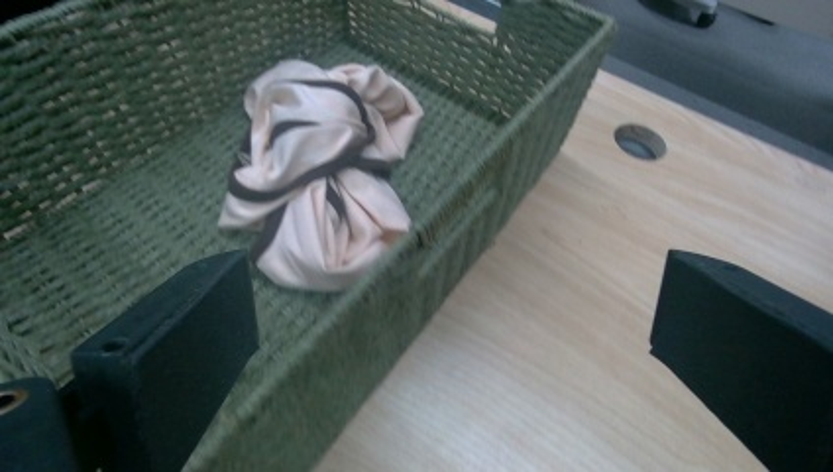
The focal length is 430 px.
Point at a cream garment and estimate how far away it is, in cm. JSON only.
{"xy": [336, 117], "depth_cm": 29.2}
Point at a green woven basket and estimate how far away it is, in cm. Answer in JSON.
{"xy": [128, 73], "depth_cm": 29.0}
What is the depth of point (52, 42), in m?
0.249
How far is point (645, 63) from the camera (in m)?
1.561
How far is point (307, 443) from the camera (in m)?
0.198
